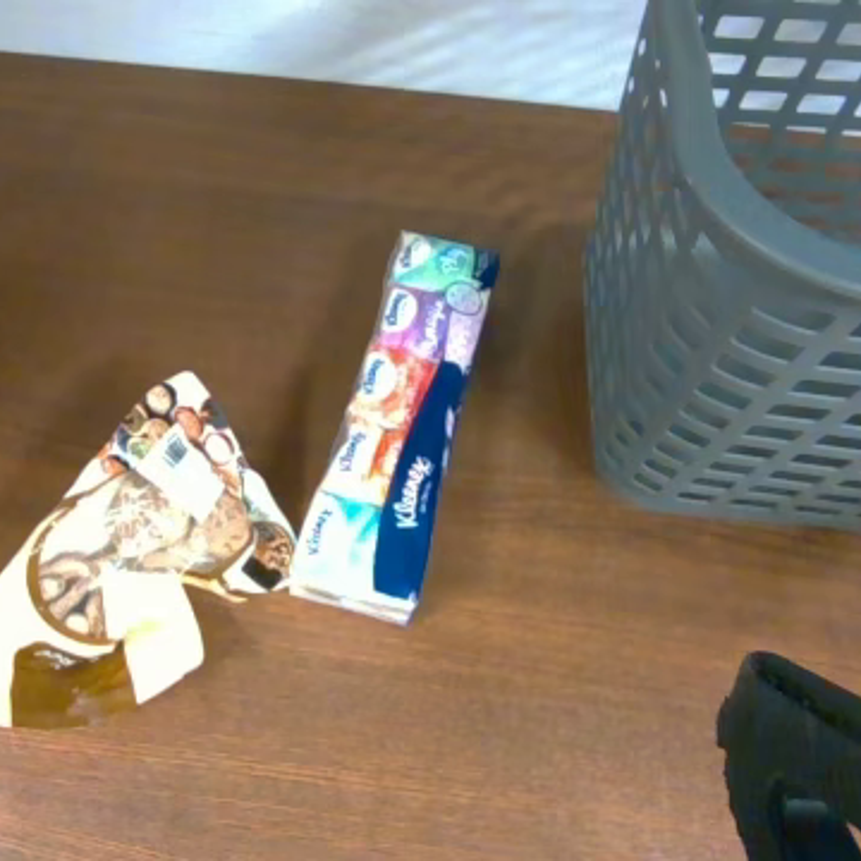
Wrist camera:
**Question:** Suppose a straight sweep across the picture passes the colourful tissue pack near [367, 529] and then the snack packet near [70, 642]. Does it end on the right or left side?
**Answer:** Left

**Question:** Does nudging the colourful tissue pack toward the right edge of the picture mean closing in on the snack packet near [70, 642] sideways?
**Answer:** No

